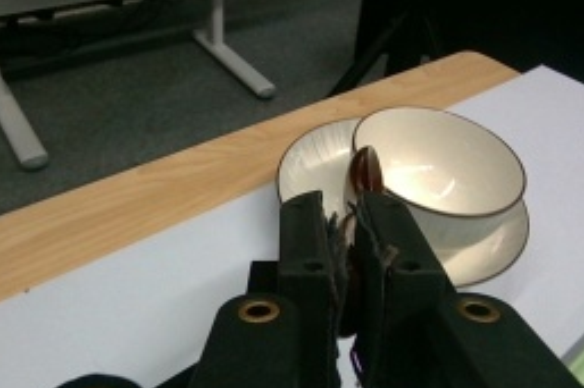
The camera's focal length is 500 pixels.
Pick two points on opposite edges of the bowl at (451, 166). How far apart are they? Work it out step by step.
True size ≈ 11.2 cm
Edge pixels: (355, 134), (524, 190)
Apparent size = √((524 - 355)² + (190 - 134)²) = 178 px
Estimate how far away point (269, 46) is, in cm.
193.6
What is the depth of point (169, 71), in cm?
173.9
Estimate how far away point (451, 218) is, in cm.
28.1
